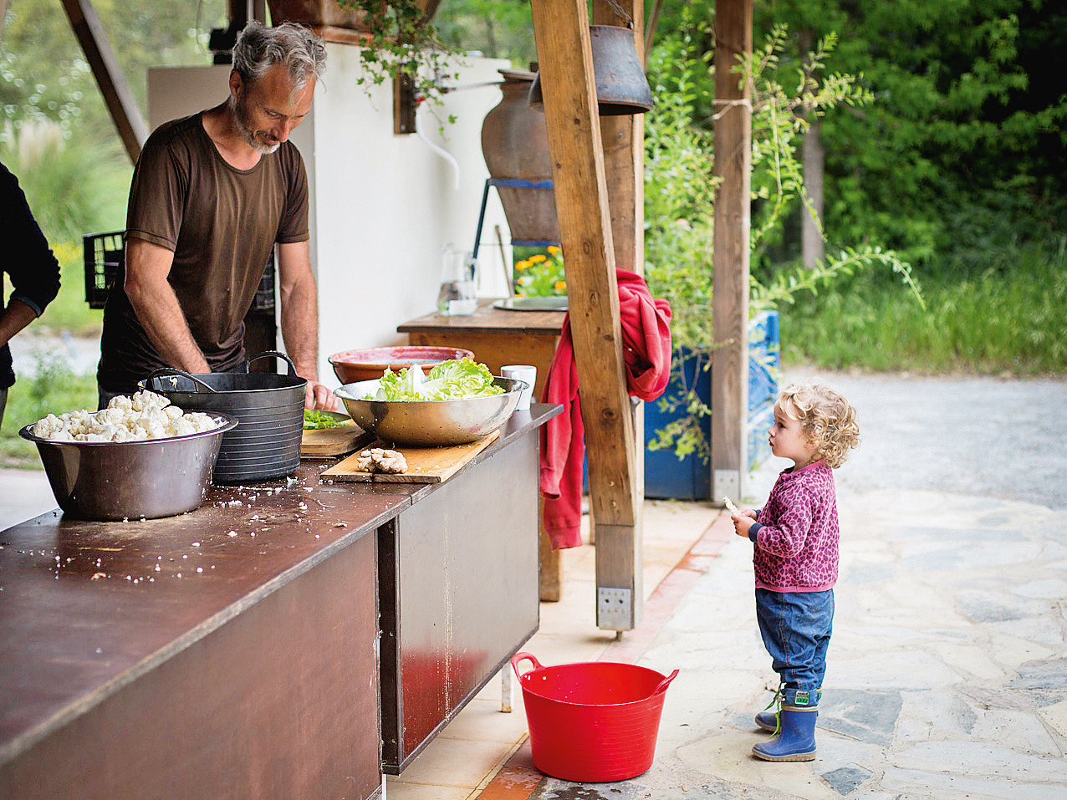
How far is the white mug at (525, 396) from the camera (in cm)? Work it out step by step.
Edge pixels: (518, 365), (518, 410)
Physical size ≈ 14.3 cm
Apparent size = 410 − 365 = 45 px
Focal length ≈ 1110 px
Depth = focal length × physical size / apparent size = 1110 × 14.3 / 45 = 352.7 cm
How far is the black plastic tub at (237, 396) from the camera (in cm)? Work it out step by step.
Edge pixels: (145, 388), (306, 388)
Physical size ≈ 35.6 cm
Apparent size = 306 − 145 = 161 px
Depth = focal length × physical size / apparent size = 1110 × 35.6 / 161 = 245.4 cm
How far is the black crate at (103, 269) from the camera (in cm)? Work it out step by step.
Edge pixels: (98, 233), (102, 309)
Physical size ≈ 28.2 cm
Apparent size = √((102 − 98)² + (309 − 233)²) = 76 px
Depth = focal length × physical size / apparent size = 1110 × 28.2 / 76 = 411.9 cm
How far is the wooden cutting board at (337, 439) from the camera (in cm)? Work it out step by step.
Edge pixels: (300, 455), (374, 437)
Physical size ≈ 19.6 cm
Apparent size = √((374 − 300)² + (455 − 437)²) = 76 px
Depth = focal length × physical size / apparent size = 1110 × 19.6 / 76 = 286.3 cm
